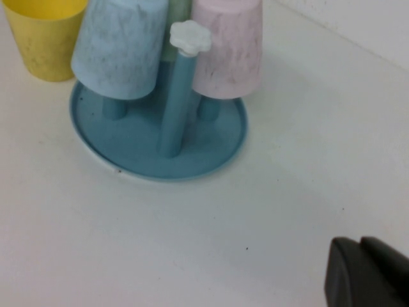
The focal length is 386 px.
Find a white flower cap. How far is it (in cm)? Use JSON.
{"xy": [190, 36], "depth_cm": 28.3}
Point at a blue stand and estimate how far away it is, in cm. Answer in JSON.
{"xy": [134, 150], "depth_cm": 38.3}
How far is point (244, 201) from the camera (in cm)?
37.9
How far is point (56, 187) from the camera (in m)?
0.35
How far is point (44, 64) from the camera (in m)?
0.40
